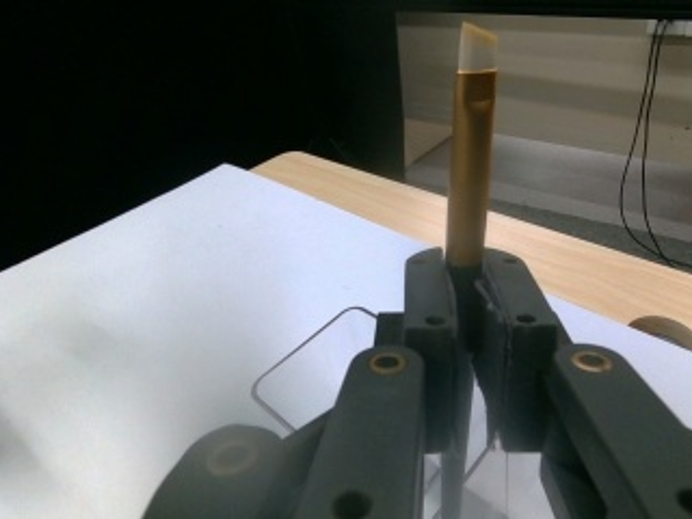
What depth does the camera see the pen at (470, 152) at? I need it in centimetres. 9
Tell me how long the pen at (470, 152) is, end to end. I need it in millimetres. 46
